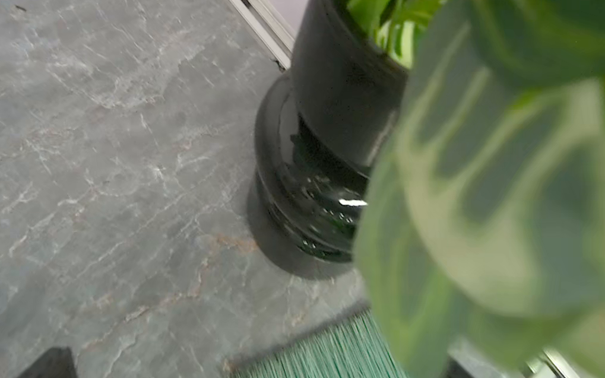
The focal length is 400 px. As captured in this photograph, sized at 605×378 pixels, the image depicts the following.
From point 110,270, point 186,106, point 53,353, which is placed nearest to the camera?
point 53,353

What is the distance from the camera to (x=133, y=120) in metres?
0.286

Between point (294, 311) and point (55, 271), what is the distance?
151 mm

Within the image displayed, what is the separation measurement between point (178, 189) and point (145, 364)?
0.105 m

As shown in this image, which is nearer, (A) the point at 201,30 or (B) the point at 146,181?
(B) the point at 146,181

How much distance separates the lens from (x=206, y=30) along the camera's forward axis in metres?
0.342

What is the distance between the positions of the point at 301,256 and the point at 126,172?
134 millimetres

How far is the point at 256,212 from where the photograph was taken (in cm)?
26.0

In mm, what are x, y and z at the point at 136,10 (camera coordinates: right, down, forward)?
(-150, -151, 331)

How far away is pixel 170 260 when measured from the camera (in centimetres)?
25.3

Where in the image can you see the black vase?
(334, 96)

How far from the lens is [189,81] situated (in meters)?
0.314

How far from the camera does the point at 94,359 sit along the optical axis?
0.220 metres

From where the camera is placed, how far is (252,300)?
25.8 cm

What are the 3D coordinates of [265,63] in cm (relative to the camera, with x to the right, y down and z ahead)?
(-3.3, -10.3, 34.2)

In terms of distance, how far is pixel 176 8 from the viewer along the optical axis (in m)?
0.344

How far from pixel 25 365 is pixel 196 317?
9.6cm

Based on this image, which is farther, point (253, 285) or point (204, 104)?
point (204, 104)
